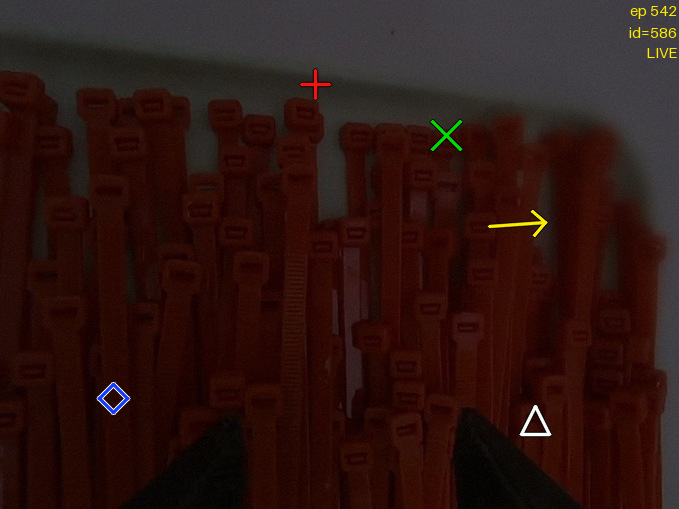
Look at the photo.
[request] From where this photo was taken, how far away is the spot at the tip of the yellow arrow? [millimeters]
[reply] 158
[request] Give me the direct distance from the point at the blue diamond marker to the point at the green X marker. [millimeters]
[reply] 121
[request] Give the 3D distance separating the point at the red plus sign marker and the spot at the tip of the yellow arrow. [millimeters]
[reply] 87
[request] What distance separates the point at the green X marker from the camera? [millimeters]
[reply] 152
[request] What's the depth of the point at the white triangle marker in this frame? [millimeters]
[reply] 139
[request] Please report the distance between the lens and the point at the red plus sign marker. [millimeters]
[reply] 142
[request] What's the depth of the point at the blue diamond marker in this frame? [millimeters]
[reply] 118
